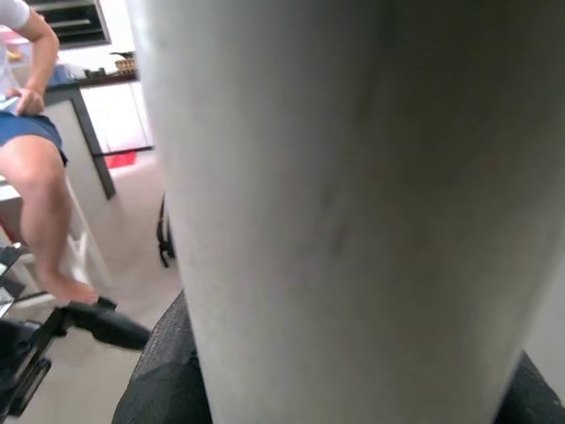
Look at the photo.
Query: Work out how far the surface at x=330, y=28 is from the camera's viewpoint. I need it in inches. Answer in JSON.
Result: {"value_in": 1.6}
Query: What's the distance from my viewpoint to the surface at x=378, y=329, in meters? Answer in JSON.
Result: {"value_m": 0.053}
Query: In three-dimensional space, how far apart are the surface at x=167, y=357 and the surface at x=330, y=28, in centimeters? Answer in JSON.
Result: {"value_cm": 5.9}
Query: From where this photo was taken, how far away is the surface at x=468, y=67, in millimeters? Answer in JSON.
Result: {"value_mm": 40}
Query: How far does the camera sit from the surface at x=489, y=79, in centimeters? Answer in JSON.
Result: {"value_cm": 4.1}
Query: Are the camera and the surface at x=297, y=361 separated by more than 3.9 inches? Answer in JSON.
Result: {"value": false}
